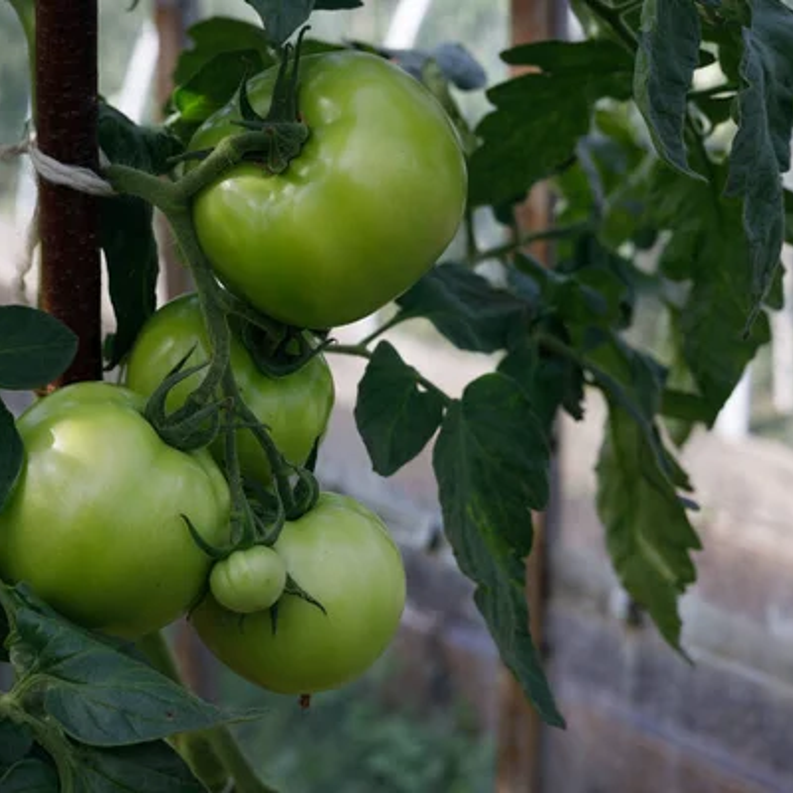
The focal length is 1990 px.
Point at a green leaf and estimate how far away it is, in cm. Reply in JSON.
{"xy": [496, 514], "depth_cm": 66.6}
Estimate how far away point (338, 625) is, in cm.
59.9
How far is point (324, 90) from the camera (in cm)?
57.7
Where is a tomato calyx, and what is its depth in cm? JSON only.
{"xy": [280, 112], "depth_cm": 57.3}
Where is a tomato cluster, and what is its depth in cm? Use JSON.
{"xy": [163, 492], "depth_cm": 56.9}
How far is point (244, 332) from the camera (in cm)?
61.9
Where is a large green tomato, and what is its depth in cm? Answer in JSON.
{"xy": [336, 195], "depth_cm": 56.5}
